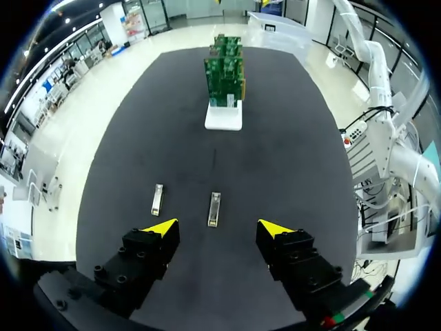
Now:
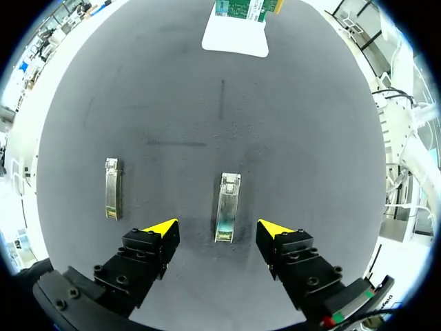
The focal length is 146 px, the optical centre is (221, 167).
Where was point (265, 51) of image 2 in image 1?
[240, 126]
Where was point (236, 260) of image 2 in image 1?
[220, 240]
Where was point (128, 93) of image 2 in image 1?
[166, 152]
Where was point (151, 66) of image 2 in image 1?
[178, 137]
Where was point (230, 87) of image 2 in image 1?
[219, 152]
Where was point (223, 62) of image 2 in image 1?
[216, 136]
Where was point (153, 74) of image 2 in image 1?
[179, 142]
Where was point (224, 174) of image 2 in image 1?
[214, 194]
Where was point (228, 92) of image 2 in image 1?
[218, 155]
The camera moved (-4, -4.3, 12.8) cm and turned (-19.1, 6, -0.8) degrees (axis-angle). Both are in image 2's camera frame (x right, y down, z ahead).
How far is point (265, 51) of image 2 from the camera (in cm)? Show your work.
In image 1: (240, 126)
Lens distortion: too large to triangulate
Estimated depth ≈ 12.9 cm
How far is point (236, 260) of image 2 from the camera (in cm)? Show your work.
In image 1: (220, 240)
Lens distortion: too large to triangulate
Estimated depth ≈ 11.3 cm
